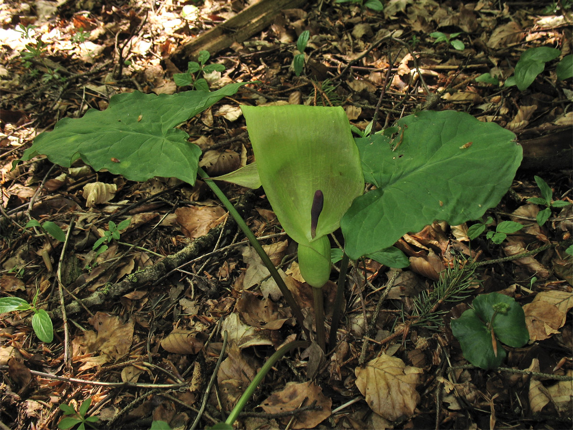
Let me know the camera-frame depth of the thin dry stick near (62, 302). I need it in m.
0.343

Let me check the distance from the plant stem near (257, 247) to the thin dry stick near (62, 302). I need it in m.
0.178

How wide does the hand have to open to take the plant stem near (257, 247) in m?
0.005

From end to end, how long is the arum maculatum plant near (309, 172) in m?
0.268

